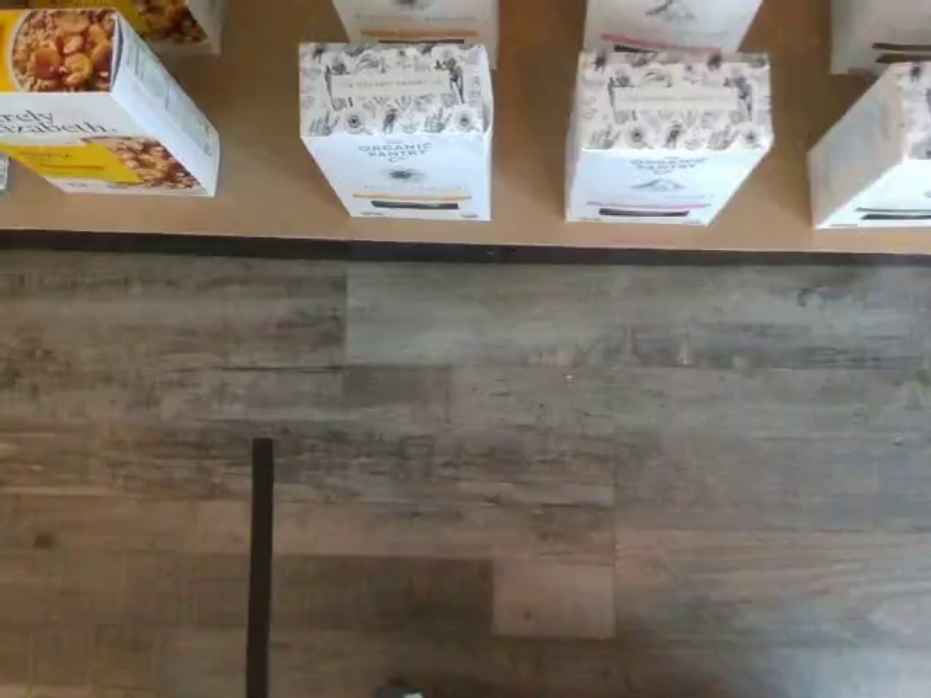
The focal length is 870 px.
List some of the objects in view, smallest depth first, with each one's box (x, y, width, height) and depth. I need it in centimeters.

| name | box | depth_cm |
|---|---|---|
| white cardboard box | [566, 51, 208, 174] | 56.0 |
| white cardboard box | [300, 44, 193, 177] | 56.5 |
| white cardboard box | [0, 9, 220, 187] | 57.1 |
| white cardboard box | [809, 63, 122, 165] | 60.3 |

